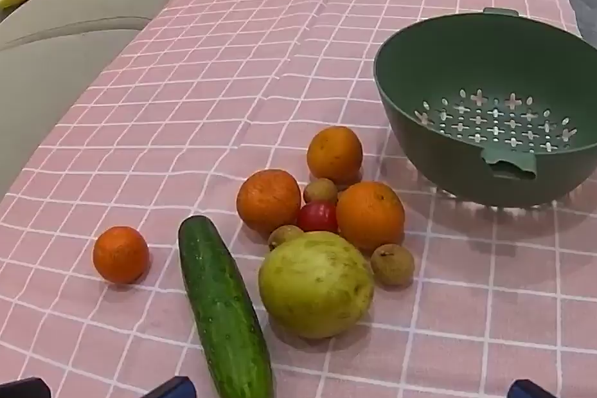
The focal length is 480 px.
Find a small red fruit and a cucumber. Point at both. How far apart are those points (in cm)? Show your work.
Small red fruit: pixel (317, 217), depth ≈ 33.5 cm
Cucumber: pixel (224, 314), depth ≈ 27.6 cm
Gap across the image ≈ 8.1 cm
Depth gap = 33.5 - 27.6 = 5.9 cm
Distance = sqrt(gap across the image^2 + depth gap^2) = sqrt(8.1^2 + 5.9^2) = 10.0 cm
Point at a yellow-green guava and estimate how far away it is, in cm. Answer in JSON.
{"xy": [317, 283], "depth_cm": 25.6}
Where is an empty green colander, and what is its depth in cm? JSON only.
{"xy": [501, 61], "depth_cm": 39.9}
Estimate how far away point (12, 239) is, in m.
0.390
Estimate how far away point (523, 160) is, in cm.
26.0
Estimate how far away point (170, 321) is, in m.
0.319
